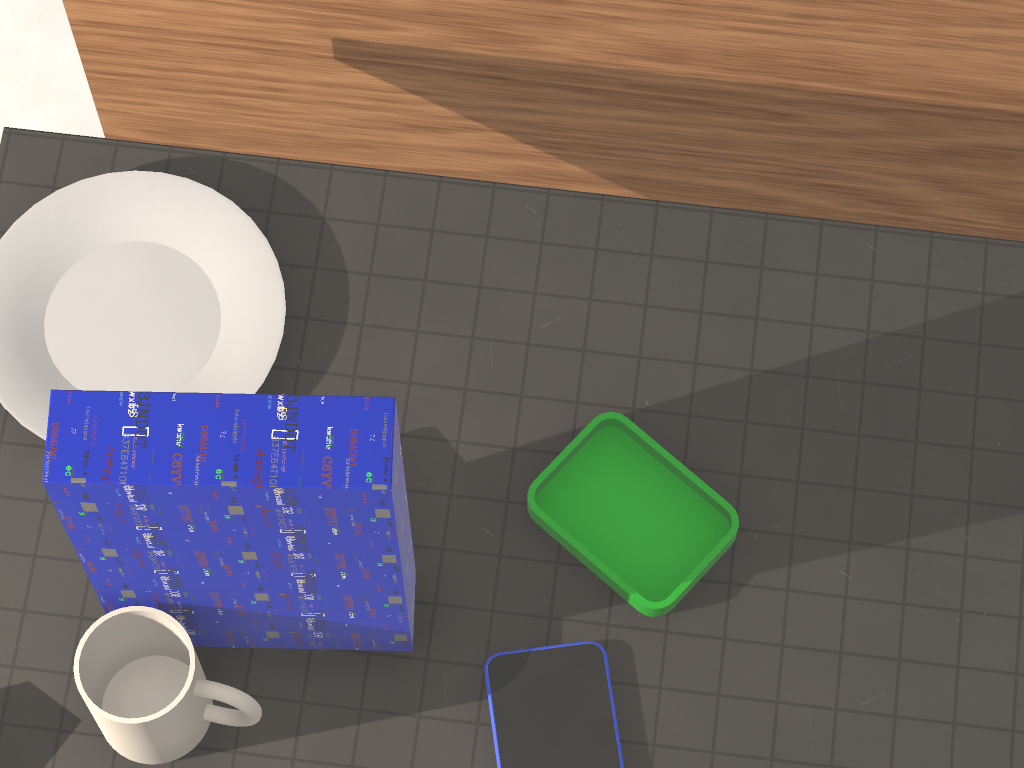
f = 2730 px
Question: What is the direct line distance between the plate near (x=135, y=294) and the mug near (x=147, y=678), in cm? Digits only.
Answer: 25

Question: Report the depth value at the tray near (x=632, y=514). Report lengths in cm. Digits only.
Answer: 169

Question: The surface at (x=106, y=178) is how far from the camera, in cm? Digits only.
Answer: 176

Question: What's the camera's distance to the surface at (x=325, y=611), in cm? Digits only.
Answer: 159

Question: Which of these is closer to the viewer: the plate near (x=135, y=294) or the box near (x=240, y=513)?
Answer: box

Question: How far into the scene is the mug near (x=147, y=678), counting from the camera, in cm? Digits only.
Answer: 165

Question: I need to know which of the surface at (x=95, y=532) and the surface at (x=843, y=559) is farther from the camera.
Answer: surface at (x=843, y=559)

Question: Let me know the depth of the surface at (x=386, y=612). Report lengths in cm. Digits only.
Answer: 159

